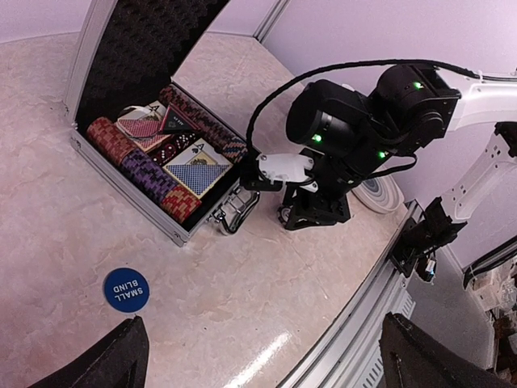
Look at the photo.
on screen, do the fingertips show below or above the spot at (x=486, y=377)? above
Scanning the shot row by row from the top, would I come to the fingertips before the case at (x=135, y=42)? no
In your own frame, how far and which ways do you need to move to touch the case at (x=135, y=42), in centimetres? left: 14.4, then up: 12.3, then forward: 26.4
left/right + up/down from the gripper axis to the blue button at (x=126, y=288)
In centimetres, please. left: 14.0, then down: 11.8
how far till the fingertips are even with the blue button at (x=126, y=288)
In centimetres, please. 13.3
